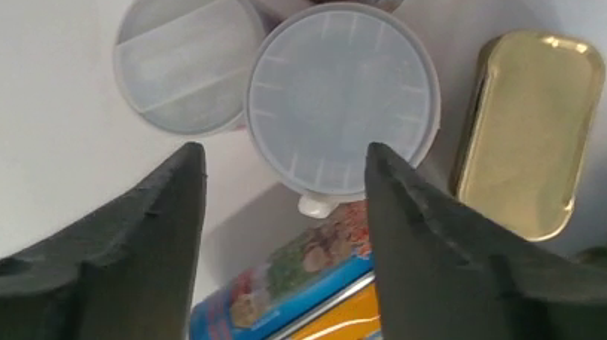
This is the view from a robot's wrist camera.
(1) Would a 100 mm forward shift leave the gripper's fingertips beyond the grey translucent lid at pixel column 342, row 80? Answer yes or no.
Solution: Yes.
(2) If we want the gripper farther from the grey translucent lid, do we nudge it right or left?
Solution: Left.
